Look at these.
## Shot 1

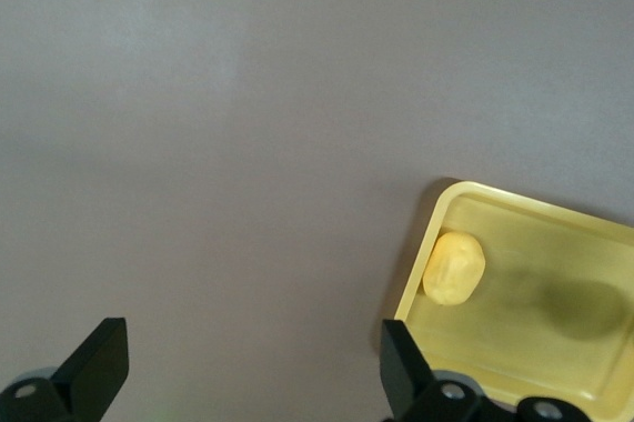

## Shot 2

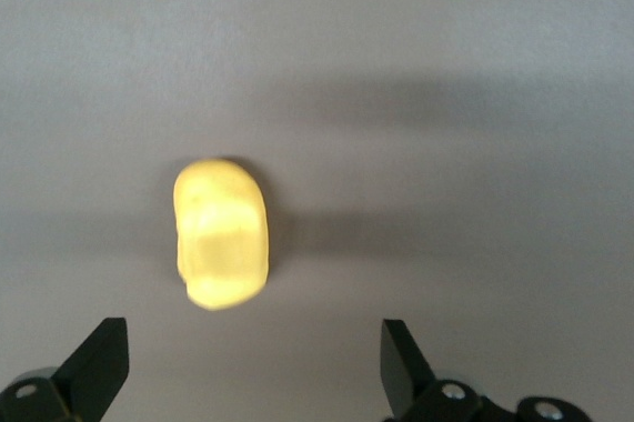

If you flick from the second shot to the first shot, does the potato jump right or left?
right
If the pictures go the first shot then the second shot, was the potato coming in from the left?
no
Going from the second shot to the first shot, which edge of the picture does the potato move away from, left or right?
left
